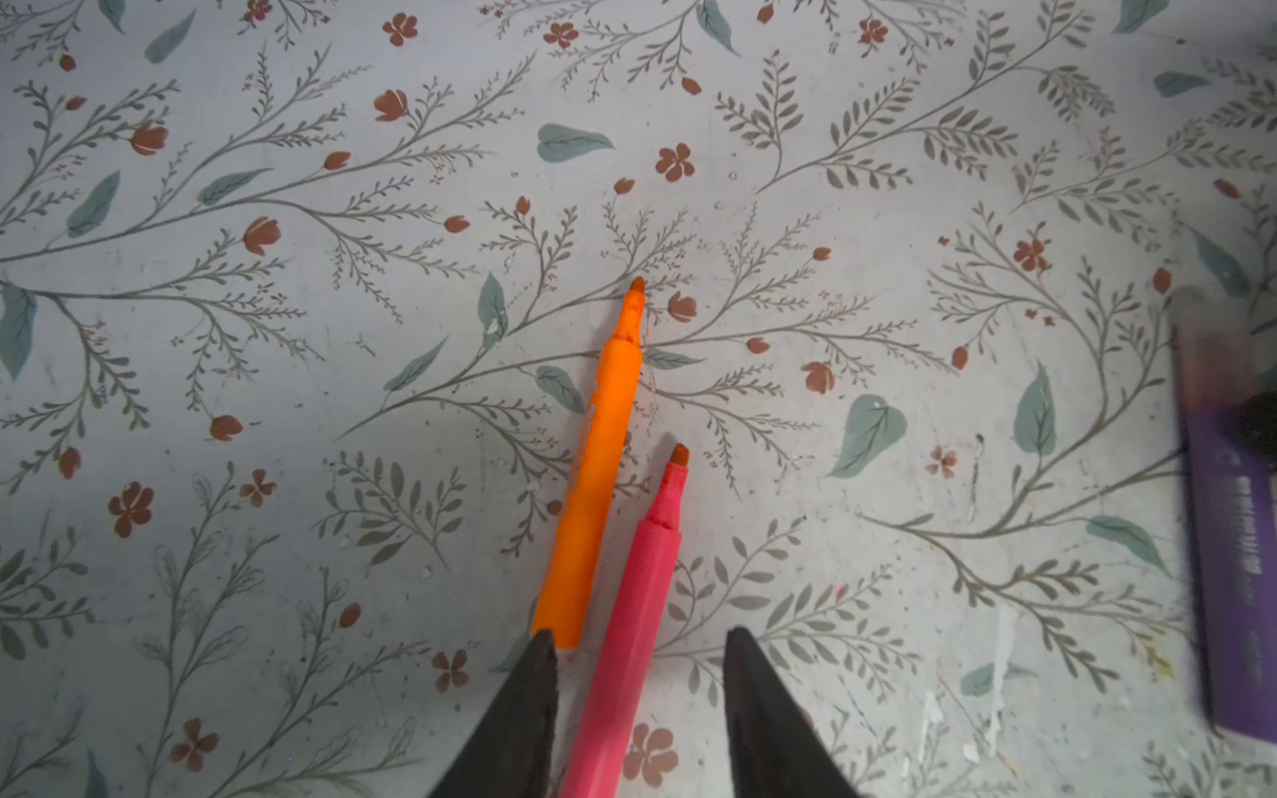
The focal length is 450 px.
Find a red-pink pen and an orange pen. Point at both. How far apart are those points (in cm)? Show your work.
Red-pink pen: pixel (600, 746), depth: about 13.0 cm
Orange pen: pixel (582, 522), depth: about 14.2 cm
Gap in the image plane: about 5.8 cm
Depth gap = 14.2 - 13.0 = 1.2 cm
Distance = sqrt(gap in the image plane^2 + depth gap^2) = sqrt(5.8^2 + 1.2^2) = 5.9 cm
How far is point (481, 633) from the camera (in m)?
0.148
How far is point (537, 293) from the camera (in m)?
0.174
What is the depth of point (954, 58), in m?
0.193
